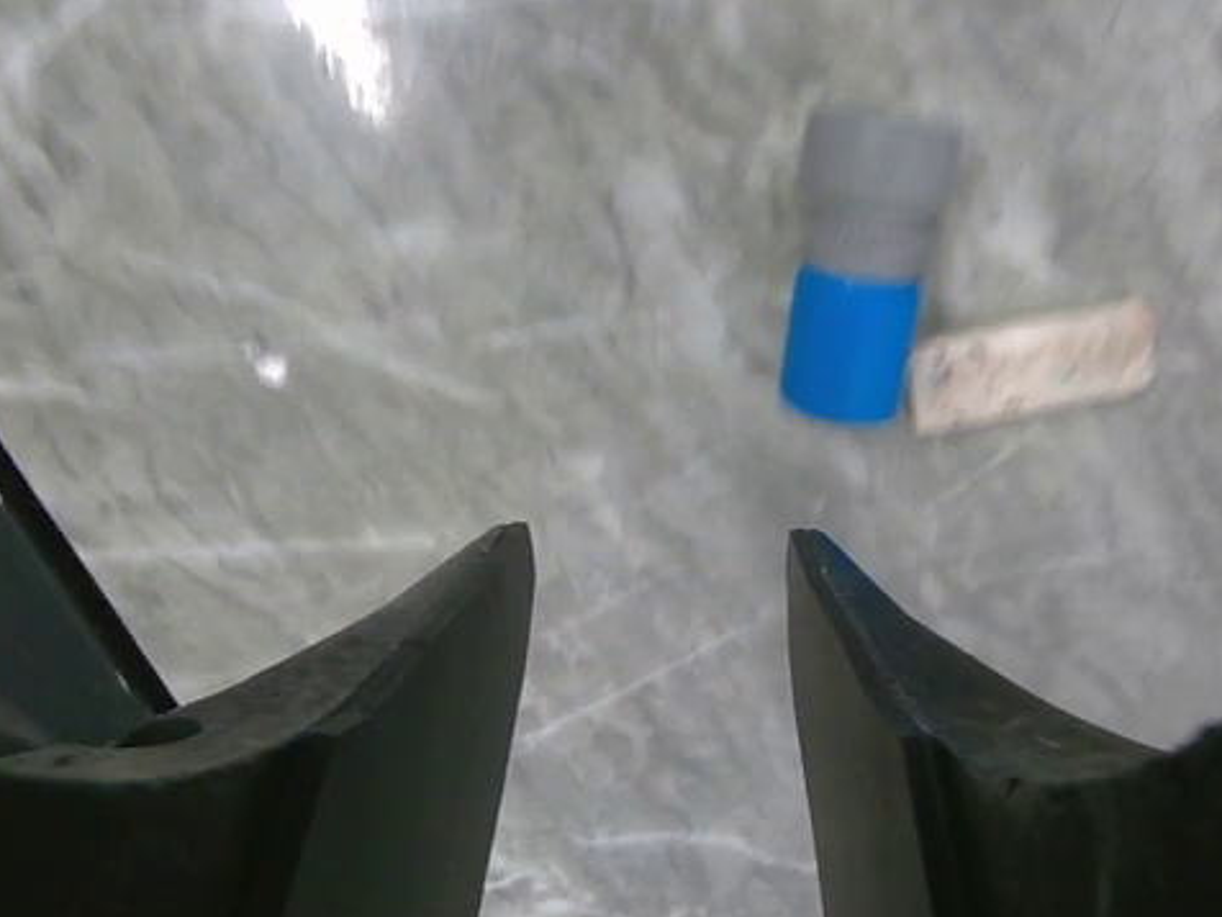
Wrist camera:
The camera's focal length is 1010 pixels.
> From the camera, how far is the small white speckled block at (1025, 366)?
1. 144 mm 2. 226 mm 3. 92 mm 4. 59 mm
2.
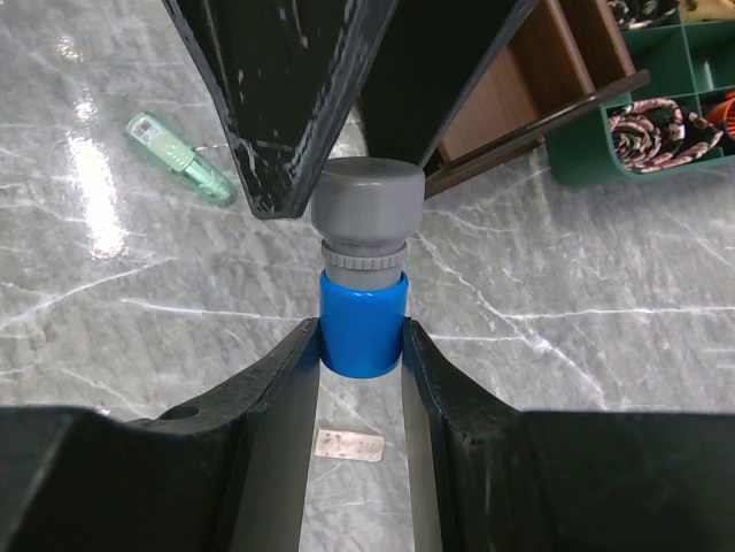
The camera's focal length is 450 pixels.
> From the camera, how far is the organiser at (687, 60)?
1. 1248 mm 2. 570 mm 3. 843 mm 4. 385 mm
4.
